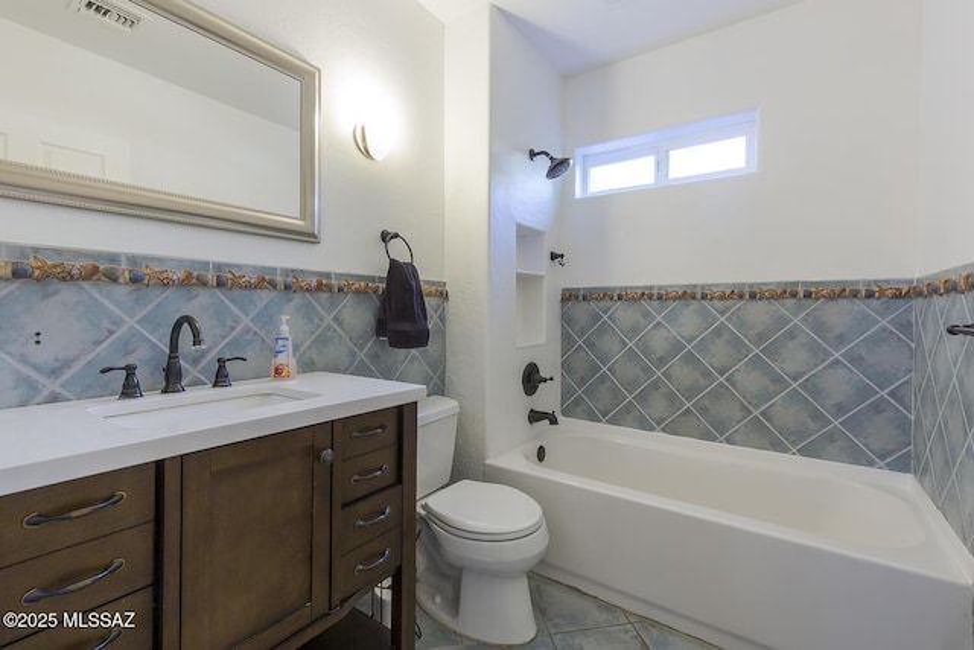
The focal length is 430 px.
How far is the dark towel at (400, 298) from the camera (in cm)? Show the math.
Edge pixels: (403, 261), (402, 349)
Real size ≈ 36.4 cm
Apparent size = √((403 − 402)² + (349 − 261)²) = 88 px
Distance = focal length × real size / apparent size = 430 × 36.4 / 88 = 177.9 cm
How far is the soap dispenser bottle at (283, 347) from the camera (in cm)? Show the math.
Edge pixels: (283, 314), (283, 379)
Real size ≈ 20.9 cm
Apparent size = 379 − 314 = 65 px
Distance = focal length × real size / apparent size = 430 × 20.9 / 65 = 138.3 cm
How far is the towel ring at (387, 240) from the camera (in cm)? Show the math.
Edge pixels: (382, 230), (413, 262)
Real size ≈ 19.6 cm
Apparent size = √((413 − 382)² + (262 − 230)²) = 45 px
Distance = focal length × real size / apparent size = 430 × 19.6 / 45 = 187.3 cm
